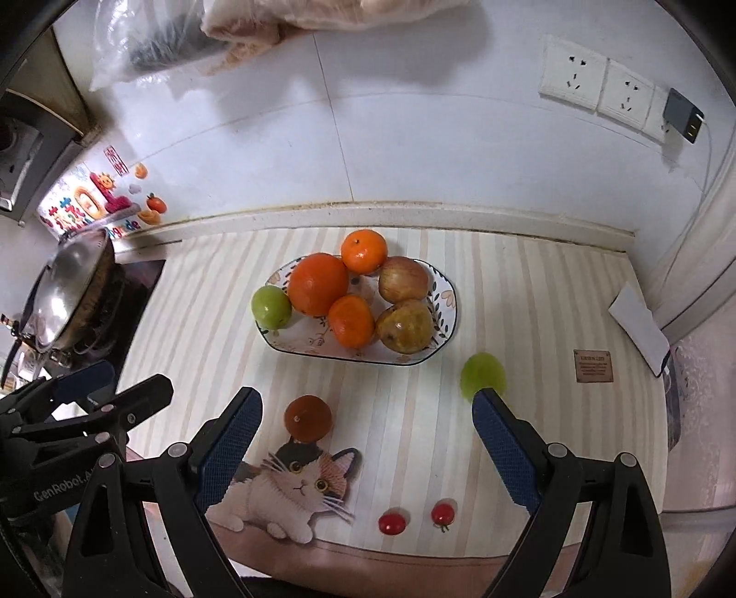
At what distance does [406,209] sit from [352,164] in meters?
0.12

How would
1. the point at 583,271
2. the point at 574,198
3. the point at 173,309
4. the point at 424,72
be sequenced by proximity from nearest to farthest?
the point at 424,72 → the point at 574,198 → the point at 583,271 → the point at 173,309

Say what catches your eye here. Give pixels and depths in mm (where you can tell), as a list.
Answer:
- dark tangerine [307, 417]: 289 mm
- loose green fruit [482, 376]: 292 mm
- patterned oval plate [444, 322]: 357 mm
- lidded wok [69, 295]
- white paper [640, 327]
- green apple [272, 307]: 357 mm

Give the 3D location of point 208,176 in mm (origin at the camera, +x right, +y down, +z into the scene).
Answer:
(-286, -248, 417)

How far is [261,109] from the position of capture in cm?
30.4

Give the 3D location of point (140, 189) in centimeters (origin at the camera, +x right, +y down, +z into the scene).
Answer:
(-49.2, -27.0, 43.4)

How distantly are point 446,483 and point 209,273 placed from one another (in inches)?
20.76

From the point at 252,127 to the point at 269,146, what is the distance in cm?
4.3

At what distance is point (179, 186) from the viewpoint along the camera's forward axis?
1.435 ft

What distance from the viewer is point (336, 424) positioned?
0.33 metres

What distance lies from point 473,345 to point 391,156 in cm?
28.9

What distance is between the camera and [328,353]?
1.185ft

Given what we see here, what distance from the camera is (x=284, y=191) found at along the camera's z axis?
17.63 inches

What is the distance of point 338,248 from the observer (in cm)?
46.8

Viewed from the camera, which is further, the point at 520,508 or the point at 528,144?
the point at 528,144

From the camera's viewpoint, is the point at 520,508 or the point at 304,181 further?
the point at 304,181

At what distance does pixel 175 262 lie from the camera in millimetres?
529

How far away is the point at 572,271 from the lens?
0.39 meters
